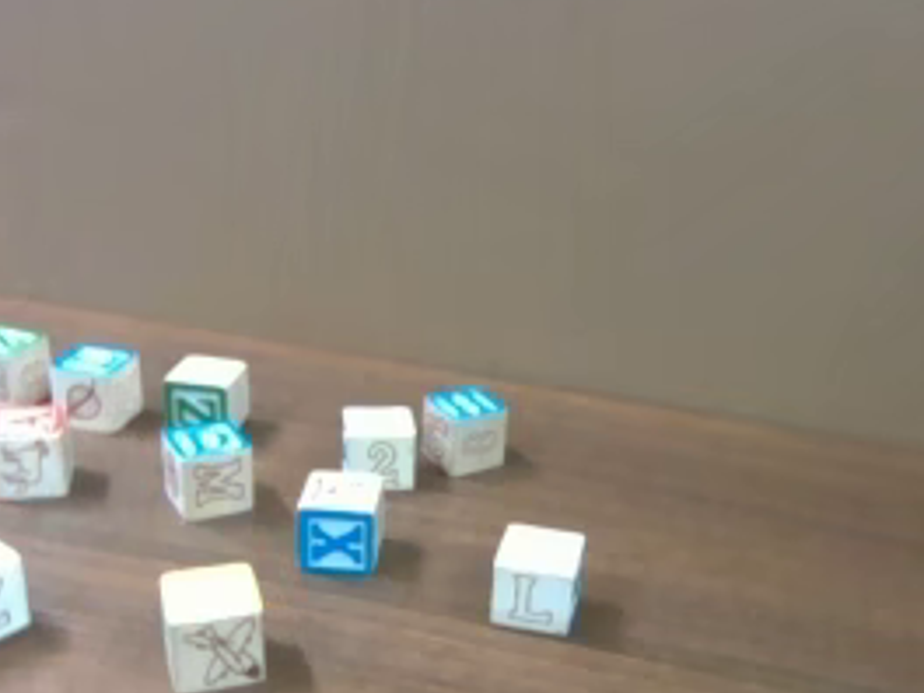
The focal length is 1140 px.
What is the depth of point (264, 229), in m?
0.635
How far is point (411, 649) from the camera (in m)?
0.413
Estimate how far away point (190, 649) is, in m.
0.369
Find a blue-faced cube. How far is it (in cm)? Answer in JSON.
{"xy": [337, 509], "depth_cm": 44.1}
